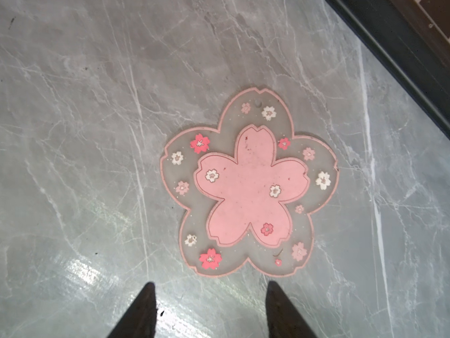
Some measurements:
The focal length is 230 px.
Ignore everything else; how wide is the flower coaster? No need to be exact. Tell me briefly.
The flower coaster: about 6 in.
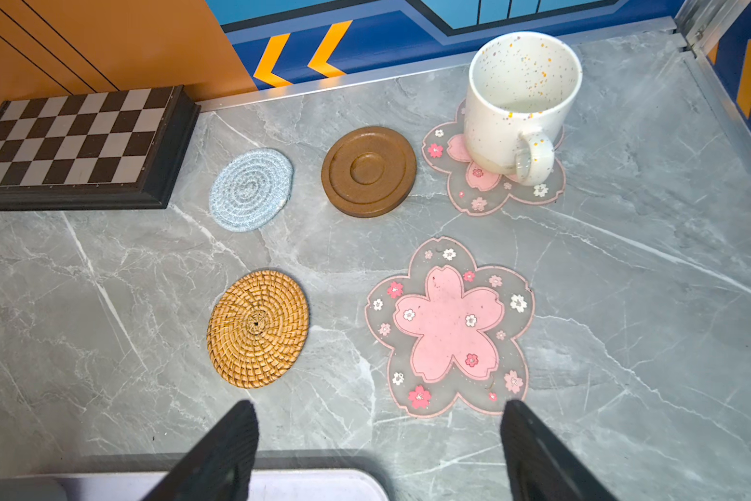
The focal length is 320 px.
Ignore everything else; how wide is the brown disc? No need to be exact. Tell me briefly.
The brown disc: about 4 in.
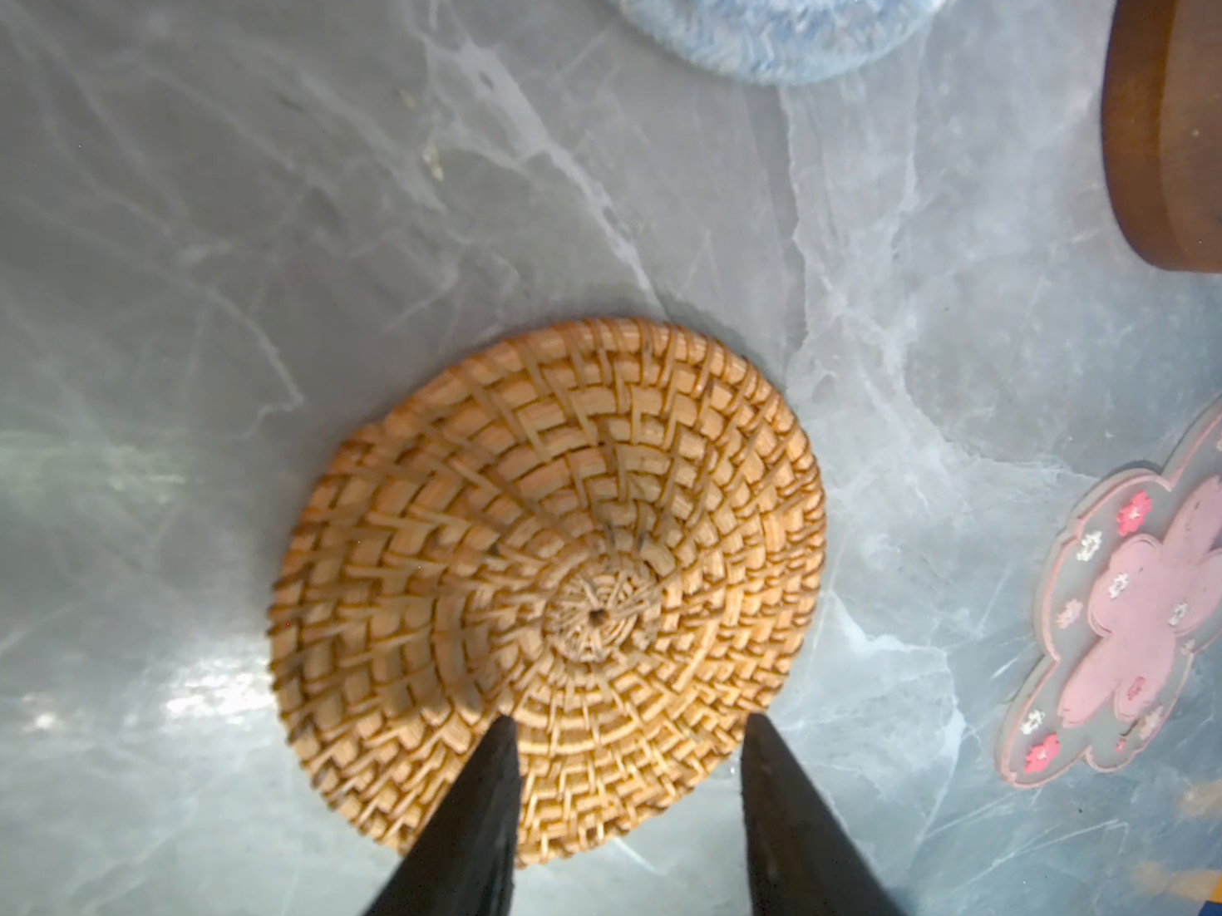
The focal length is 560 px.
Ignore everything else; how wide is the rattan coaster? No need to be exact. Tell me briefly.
The rattan coaster: about 4 in.
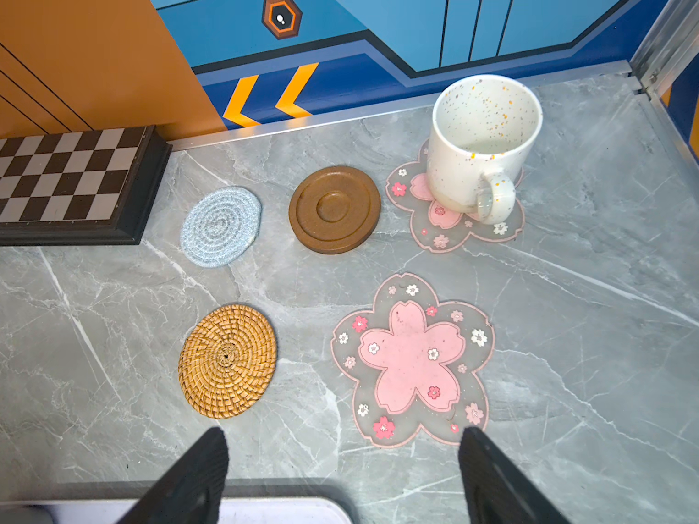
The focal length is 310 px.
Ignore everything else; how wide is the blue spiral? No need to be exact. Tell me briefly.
The blue spiral: about 4 in.
